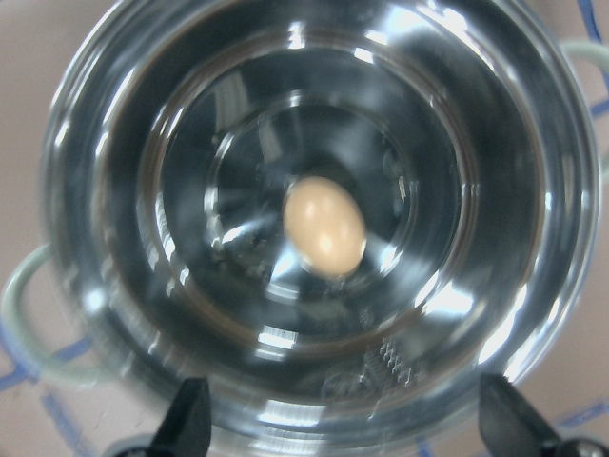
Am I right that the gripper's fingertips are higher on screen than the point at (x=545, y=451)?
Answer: Yes.
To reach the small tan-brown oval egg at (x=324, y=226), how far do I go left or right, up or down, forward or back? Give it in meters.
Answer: 0.003 m left, 0.050 m up and 0.086 m forward in the hand's frame.
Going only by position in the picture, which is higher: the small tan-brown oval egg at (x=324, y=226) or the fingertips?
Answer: The small tan-brown oval egg at (x=324, y=226) is higher in the picture.
